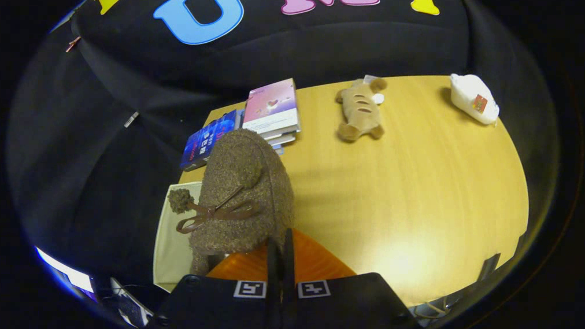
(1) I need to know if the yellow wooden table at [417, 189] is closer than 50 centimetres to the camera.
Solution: yes
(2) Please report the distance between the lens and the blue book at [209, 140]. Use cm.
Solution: about 57.5 centimetres
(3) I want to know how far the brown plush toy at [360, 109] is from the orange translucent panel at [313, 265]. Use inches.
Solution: about 17.8 inches
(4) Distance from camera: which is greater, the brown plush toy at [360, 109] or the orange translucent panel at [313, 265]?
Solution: the brown plush toy
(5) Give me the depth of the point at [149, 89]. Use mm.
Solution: about 643 millimetres
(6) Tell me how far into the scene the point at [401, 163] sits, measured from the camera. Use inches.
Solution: about 15.5 inches
